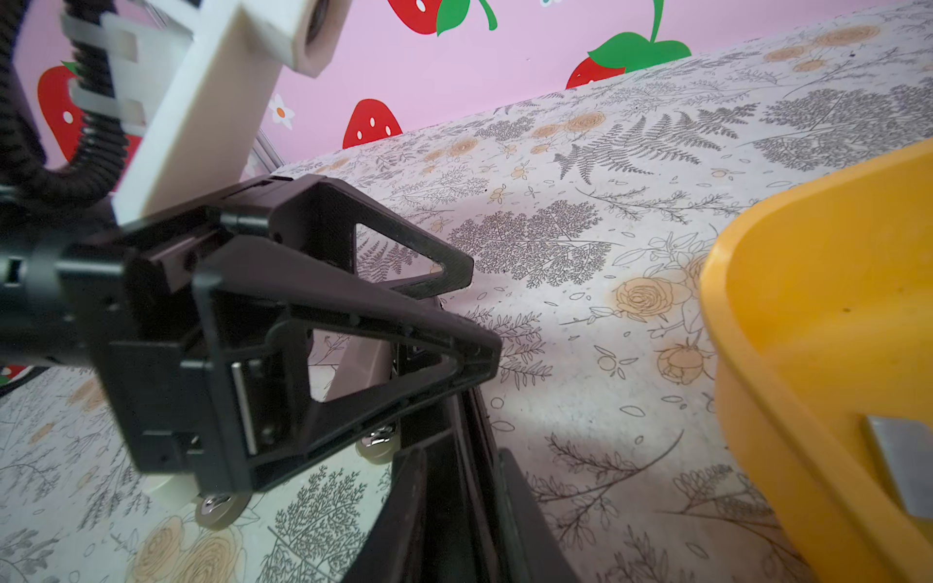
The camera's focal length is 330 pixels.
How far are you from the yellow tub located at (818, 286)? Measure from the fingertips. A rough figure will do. About 0.14 m from the yellow tub.
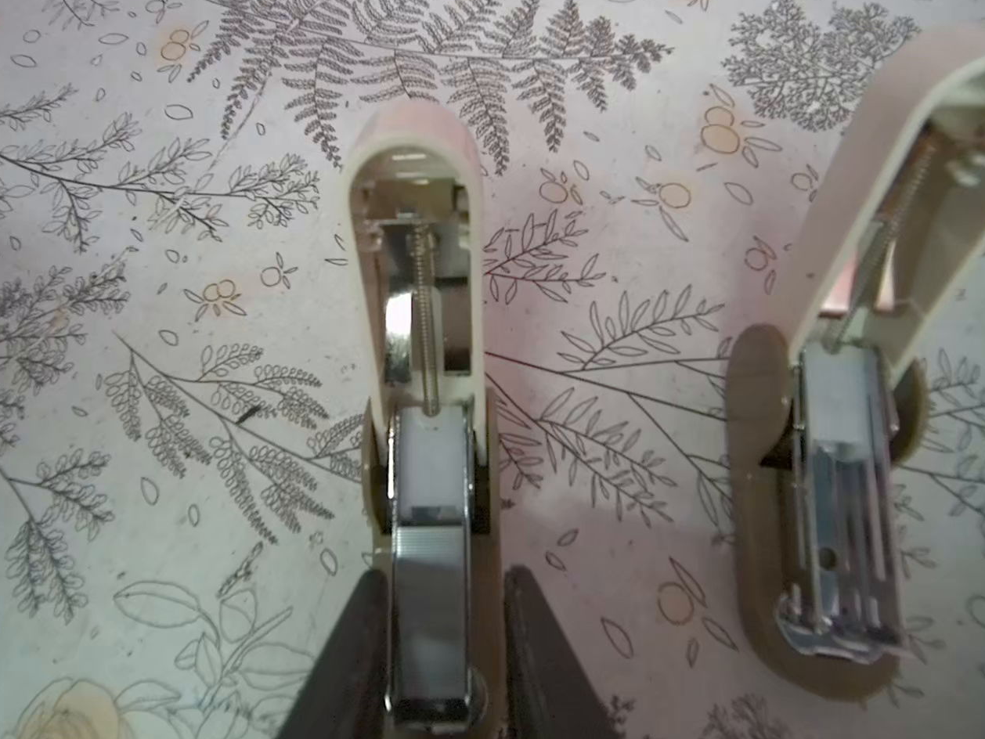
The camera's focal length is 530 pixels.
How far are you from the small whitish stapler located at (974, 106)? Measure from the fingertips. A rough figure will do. About 0.11 m from the small whitish stapler located at (974, 106).
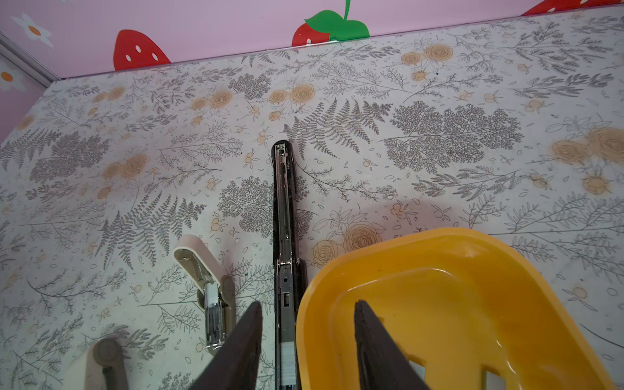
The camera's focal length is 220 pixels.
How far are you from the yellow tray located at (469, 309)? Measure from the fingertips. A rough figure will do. About 0.17 m from the yellow tray.
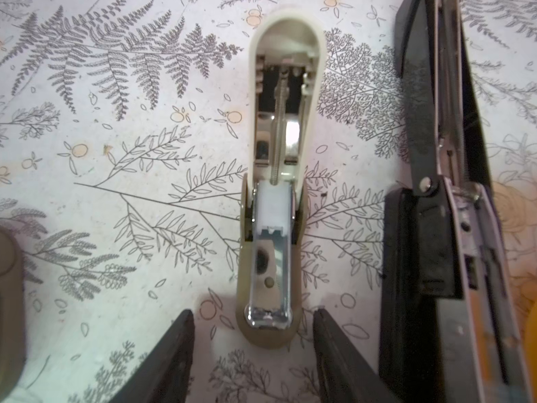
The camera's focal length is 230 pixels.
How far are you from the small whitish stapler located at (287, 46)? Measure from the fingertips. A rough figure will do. About 0.09 m from the small whitish stapler located at (287, 46).
